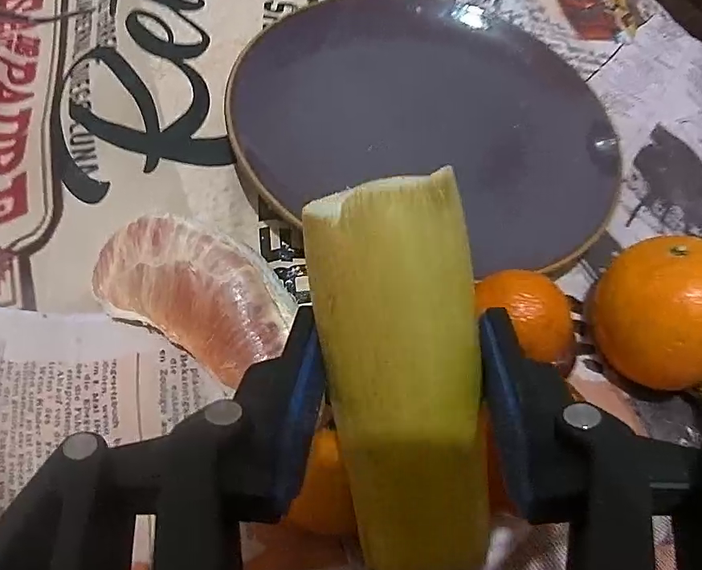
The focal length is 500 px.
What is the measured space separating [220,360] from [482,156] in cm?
15.3

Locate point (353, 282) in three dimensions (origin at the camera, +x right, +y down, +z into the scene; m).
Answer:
(0.001, 0.000, 0.097)

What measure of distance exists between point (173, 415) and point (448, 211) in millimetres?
119

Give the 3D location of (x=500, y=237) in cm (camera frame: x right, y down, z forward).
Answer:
(6.3, -1.9, 20.2)

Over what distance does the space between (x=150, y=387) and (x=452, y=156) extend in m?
0.165

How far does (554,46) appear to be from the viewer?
0.277m

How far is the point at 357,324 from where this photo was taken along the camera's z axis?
0.099 m

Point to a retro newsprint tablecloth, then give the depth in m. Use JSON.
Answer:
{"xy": [83, 96], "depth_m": 0.214}

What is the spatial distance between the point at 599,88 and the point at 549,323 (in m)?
0.201

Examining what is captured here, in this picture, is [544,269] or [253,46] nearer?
[544,269]

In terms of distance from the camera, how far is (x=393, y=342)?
9.7 centimetres

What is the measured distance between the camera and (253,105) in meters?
0.206

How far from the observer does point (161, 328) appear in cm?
16.9

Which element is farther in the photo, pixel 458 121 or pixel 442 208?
pixel 458 121

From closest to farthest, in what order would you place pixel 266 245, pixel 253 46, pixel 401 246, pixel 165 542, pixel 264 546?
pixel 165 542
pixel 401 246
pixel 264 546
pixel 266 245
pixel 253 46

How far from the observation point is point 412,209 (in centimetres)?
9.5

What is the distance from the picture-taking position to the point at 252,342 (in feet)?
0.531

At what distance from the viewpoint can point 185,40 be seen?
25.4 centimetres
